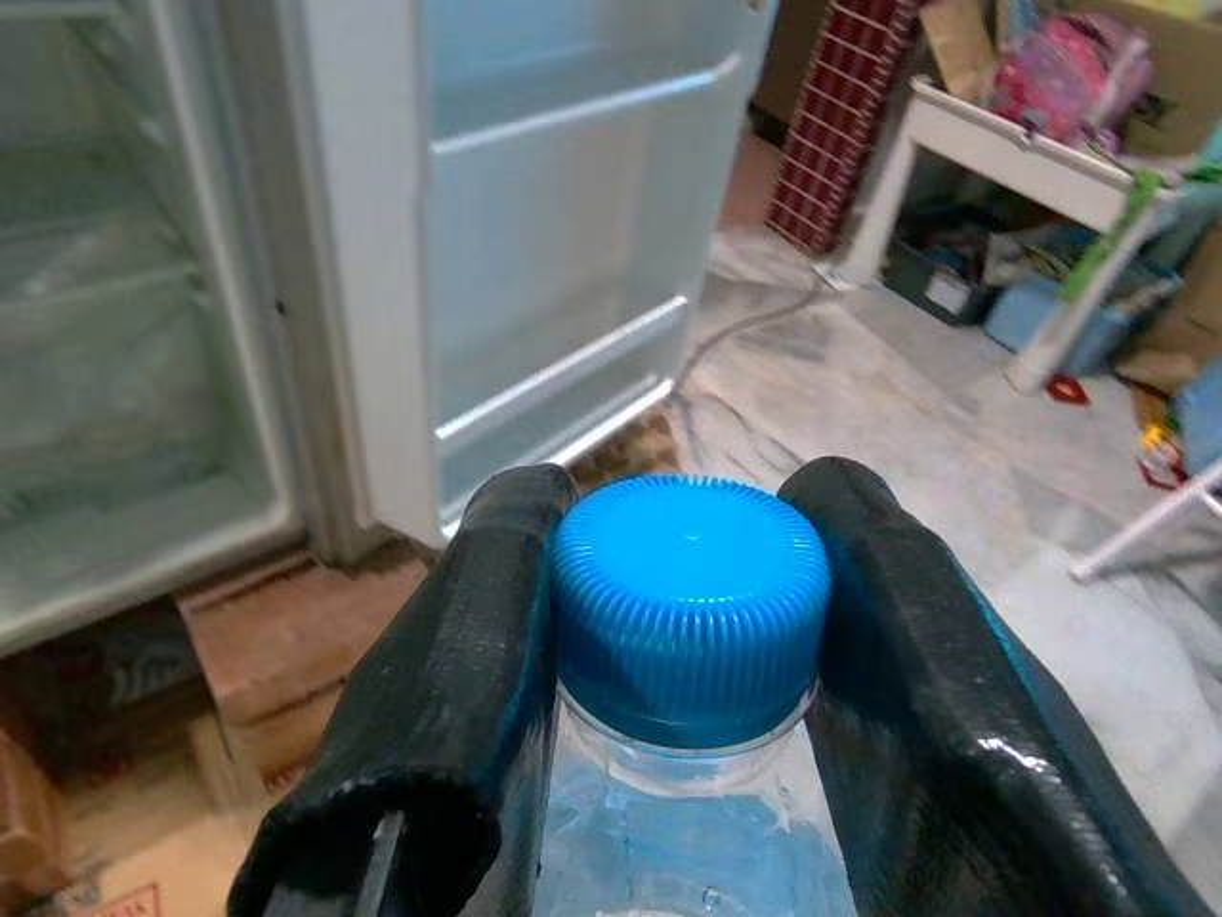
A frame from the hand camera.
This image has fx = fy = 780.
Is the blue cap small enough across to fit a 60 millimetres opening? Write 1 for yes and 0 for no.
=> 1
